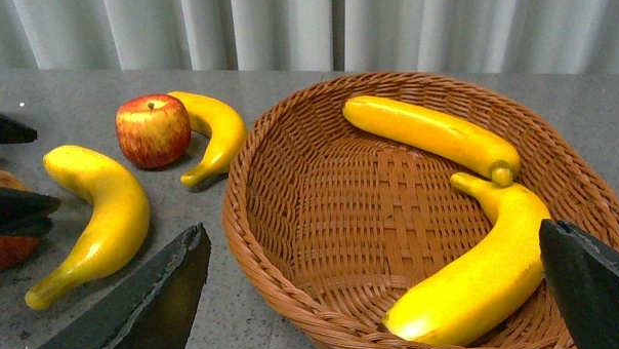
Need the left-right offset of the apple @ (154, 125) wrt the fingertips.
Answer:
17.1 centimeters to the left.
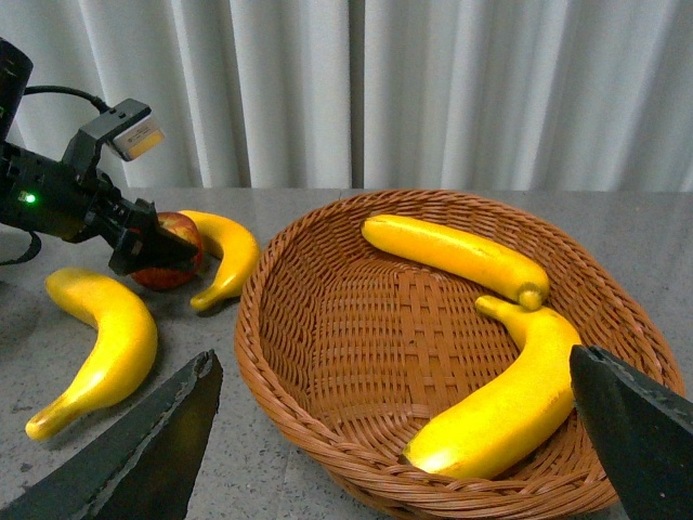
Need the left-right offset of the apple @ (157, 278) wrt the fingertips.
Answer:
17.9 centimeters to the left.
